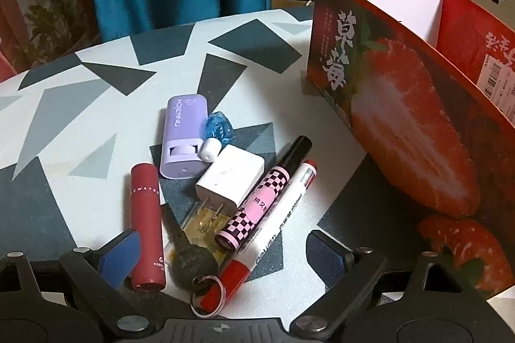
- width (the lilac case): 35 millimetres
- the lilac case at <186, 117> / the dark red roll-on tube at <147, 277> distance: 144 millimetres
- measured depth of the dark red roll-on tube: 185 millimetres
